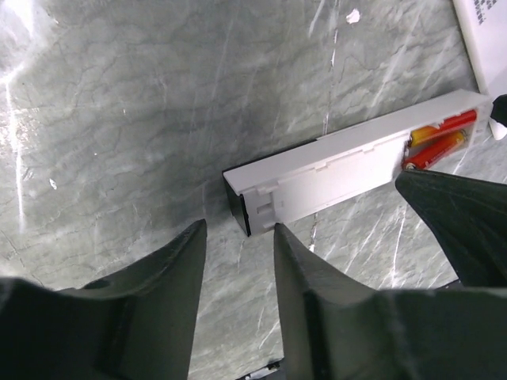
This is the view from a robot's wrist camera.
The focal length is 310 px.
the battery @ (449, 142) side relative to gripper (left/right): right
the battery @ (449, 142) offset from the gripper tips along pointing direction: 4.5 cm
